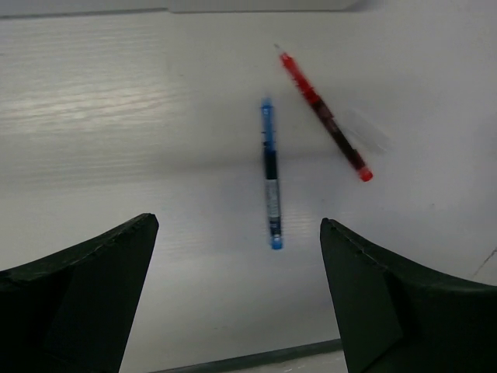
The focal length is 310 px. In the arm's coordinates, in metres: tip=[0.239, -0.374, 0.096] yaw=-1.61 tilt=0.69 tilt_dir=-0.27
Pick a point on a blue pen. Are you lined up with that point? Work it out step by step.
Blue pen: pixel (268, 131)
Spot straight below the gripper: (220, 188)
Error right in the picture ~ 0.035 m
Error up in the picture ~ 0.041 m
Picture right, in the arm's axes = (cos(yaw), sin(yaw)) = (cos(-1.61), sin(-1.61)) = (-0.039, -0.999)
Picture up, in the arm's axes = (-sin(yaw), cos(yaw)) = (0.999, -0.039)
Move = error right * picture right + error up * picture up = 0.035 * (-0.039, -0.999) + 0.041 * (0.999, -0.039) = (0.040, -0.037) m
New position = tip + move = (0.239, -0.374) + (0.040, -0.037) = (0.279, -0.411) m
Length of the move = sqrt(0.040**2 + (-0.037)**2) = 0.054 m
Lined up (within 0.02 m)? 0.054 >= 0.02, so no
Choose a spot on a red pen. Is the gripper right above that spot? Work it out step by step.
Red pen: pixel (313, 99)
Spot straight below the gripper: (220, 188)
Error right in the picture ~ 0.067 m
Error up in the picture ~ 0.065 m
Picture right, in the arm's axes = (cos(yaw), sin(yaw)) = (cos(-1.61), sin(-1.61)) = (-0.039, -0.999)
Picture up, in the arm's axes = (-sin(yaw), cos(yaw)) = (0.999, -0.039)
Move = error right * picture right + error up * picture up = 0.067 * (-0.039, -0.999) + 0.065 * (0.999, -0.039) = (0.062, -0.069) m
New position = tip + move = (0.239, -0.374) + (0.062, -0.069) = (0.301, -0.443) m
Length of the move = sqrt(0.062**2 + (-0.069)**2) = 0.093 m
Lined up (within 0.02 m)? 0.093 >= 0.02, so no
